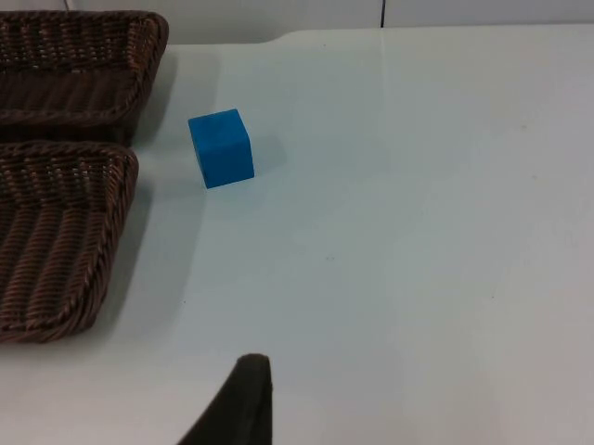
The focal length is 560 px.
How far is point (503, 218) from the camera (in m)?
0.510
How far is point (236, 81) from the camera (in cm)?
66.2
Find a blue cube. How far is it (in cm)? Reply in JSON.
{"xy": [221, 147], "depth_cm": 51.5}
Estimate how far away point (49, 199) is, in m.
0.519
